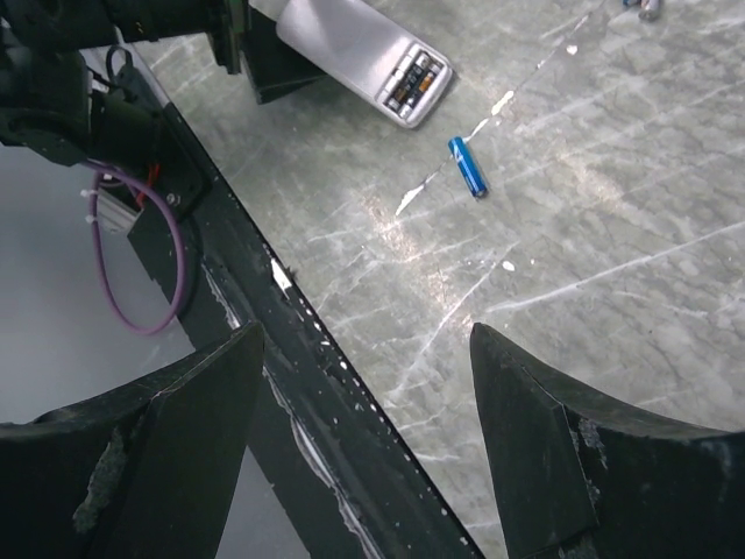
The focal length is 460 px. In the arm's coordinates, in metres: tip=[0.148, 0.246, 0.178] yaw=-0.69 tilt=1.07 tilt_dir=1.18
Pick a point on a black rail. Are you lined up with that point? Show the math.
Black rail: at (291, 386)
Where the gripper would land if lowered straight down: (498, 331)
Gap right in the picture ≈ -0.165 m
Gap up in the picture ≈ -0.042 m
Picture right, in the arm's axes = (cos(yaw), sin(yaw)) = (cos(-0.69), sin(-0.69)) = (0.771, -0.637)
Picture up, in the arm's axes = (-sin(yaw), cos(yaw)) = (0.637, 0.771)
Move = gap right · picture right + gap up · picture up = -0.165 · (0.771, -0.637) + (-0.042) · (0.637, 0.771) = (-0.154, 0.073) m
Target = tip + move = (0.148, 0.246) + (-0.154, 0.073) = (-0.006, 0.319) m
Length of the move = √((-0.154)² + 0.073²) = 0.170 m
Lined up (within 0.02 m)? 0.170 ≥ 0.02, so no
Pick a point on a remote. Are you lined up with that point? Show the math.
Remote: at (349, 47)
Where the gripper would land if lowered straight down: (498, 331)
Gap right in the picture ≈ -0.096 m
Gap up in the picture ≈ 0.209 m
Picture right, in the arm's axes = (cos(yaw), sin(yaw)) = (cos(-0.69), sin(-0.69)) = (0.771, -0.637)
Picture up, in the arm's axes = (-sin(yaw), cos(yaw)) = (0.637, 0.771)
Move = gap right · picture right + gap up · picture up = -0.096 · (0.771, -0.637) + 0.209 · (0.637, 0.771) = (0.059, 0.222) m
Target = tip + move = (0.148, 0.246) + (0.059, 0.222) = (0.207, 0.468) m
Length of the move = √(0.059² + 0.222²) = 0.230 m
Lined up (within 0.02 m)? 0.230 ≥ 0.02, so no
